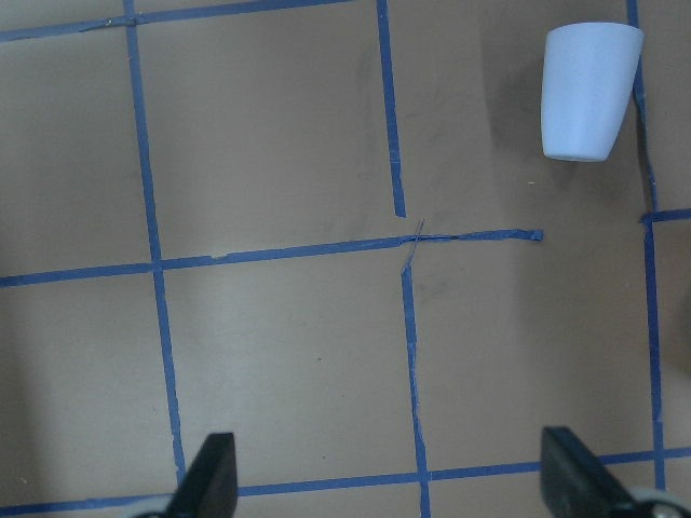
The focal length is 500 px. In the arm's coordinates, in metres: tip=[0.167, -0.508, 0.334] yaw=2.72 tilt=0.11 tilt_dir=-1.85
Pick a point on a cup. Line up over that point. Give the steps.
Cup: pixel (591, 58)
Spot straight below the gripper: (367, 316)
Offset right in the picture ≈ 0.191 m
Offset up in the picture ≈ 0.219 m
Picture right, in the arm's axes = (cos(yaw), sin(yaw)) = (cos(2.72), sin(2.72)) = (-0.912, 0.409)
Picture up, in the arm's axes = (-sin(yaw), cos(yaw)) = (-0.409, -0.912)
Move = offset right · picture right + offset up · picture up = 0.191 · (-0.912, 0.409) + 0.219 · (-0.409, -0.912) = (-0.264, -0.122) m
Goal = tip + move = (0.167, -0.508) + (-0.264, -0.122) = (-0.097, -0.630) m
Length of the move = √((-0.264)² + (-0.122)²) = 0.291 m
Lined up before moving (within 0.02 m)? 0.291 ≥ 0.02, so no
